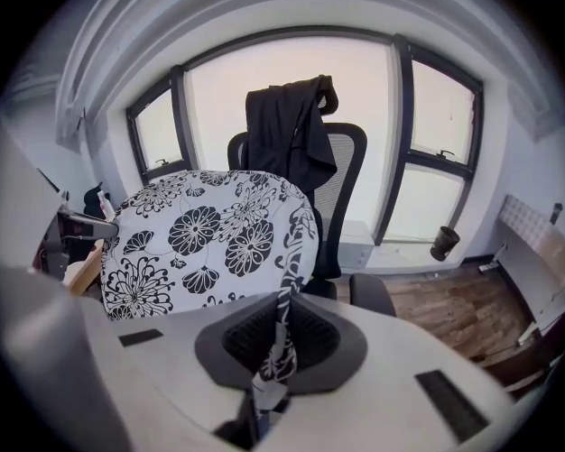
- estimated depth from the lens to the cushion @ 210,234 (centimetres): 19.1
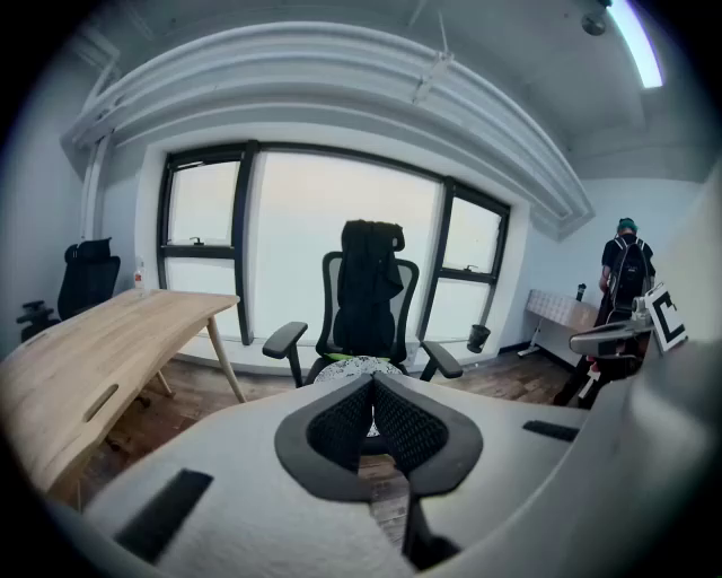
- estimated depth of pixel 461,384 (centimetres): 133.0
